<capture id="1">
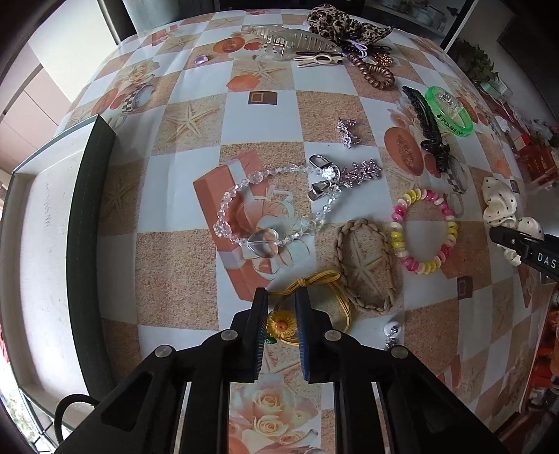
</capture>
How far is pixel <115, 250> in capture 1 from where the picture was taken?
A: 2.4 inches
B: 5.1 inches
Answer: B
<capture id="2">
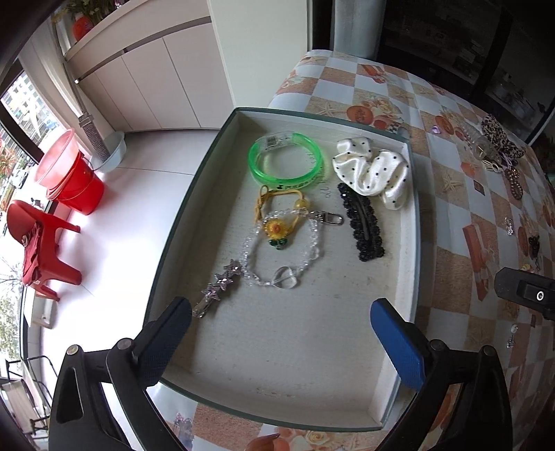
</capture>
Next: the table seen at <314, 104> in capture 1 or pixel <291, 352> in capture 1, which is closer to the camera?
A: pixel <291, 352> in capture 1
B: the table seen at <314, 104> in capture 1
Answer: A
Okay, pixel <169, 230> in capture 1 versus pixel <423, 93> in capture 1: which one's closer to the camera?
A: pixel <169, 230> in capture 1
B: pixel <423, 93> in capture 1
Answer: A
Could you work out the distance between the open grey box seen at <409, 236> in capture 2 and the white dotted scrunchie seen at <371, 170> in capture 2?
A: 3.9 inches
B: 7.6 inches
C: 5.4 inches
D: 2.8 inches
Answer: D
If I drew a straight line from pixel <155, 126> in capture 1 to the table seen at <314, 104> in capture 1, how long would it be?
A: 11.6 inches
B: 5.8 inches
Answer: B
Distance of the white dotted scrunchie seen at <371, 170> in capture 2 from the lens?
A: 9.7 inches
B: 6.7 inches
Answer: B
